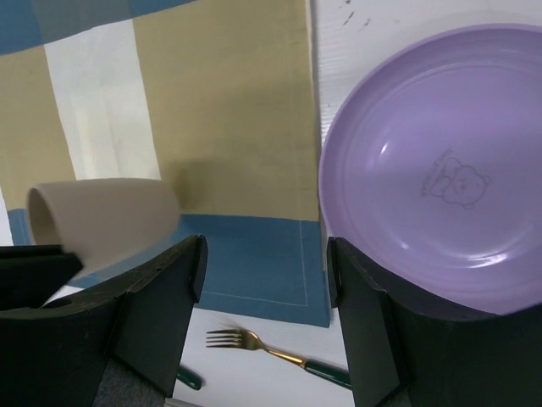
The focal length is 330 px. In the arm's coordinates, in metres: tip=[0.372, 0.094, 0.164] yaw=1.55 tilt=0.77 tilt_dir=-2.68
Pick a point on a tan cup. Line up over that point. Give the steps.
Tan cup: pixel (104, 220)
Going straight down, the gripper lands at: (342, 192)
Gap right in the image ≈ -0.156 m
Gap up in the image ≈ -0.017 m
Image right, in the arm's axes = (cos(yaw), sin(yaw)) = (cos(1.55), sin(1.55)) = (0.021, 1.000)
Image up, in the arm's axes = (-sin(yaw), cos(yaw)) = (-1.000, 0.021)
Move = gap right × image right + gap up × image up = -0.156 × (0.021, 1.000) + (-0.017) × (-1.000, 0.021) = (0.014, -0.156) m
Target = tip + move = (0.372, 0.094) + (0.014, -0.156) = (0.386, -0.062) m
Distance to move = √(0.014² + (-0.156)²) = 0.157 m
Lined up to begin with (within 0.02 m)? 0.157 ≥ 0.02, so no
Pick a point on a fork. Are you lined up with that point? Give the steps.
Fork: pixel (224, 338)
Going straight down, the gripper lands at: (342, 192)
Gap right in the image ≈ -0.126 m
Gap up in the image ≈ -0.176 m
Image right, in the arm's axes = (cos(yaw), sin(yaw)) = (cos(1.55), sin(1.55)) = (0.021, 1.000)
Image up, in the arm's axes = (-sin(yaw), cos(yaw)) = (-1.000, 0.021)
Move = gap right × image right + gap up × image up = -0.126 × (0.021, 1.000) + (-0.176) × (-1.000, 0.021) = (0.173, -0.130) m
Target = tip + move = (0.372, 0.094) + (0.173, -0.130) = (0.545, -0.036) m
Distance to move = √(0.173² + (-0.130)²) = 0.216 m
Lined up (within 0.02 m)? 0.216 ≥ 0.02, so no
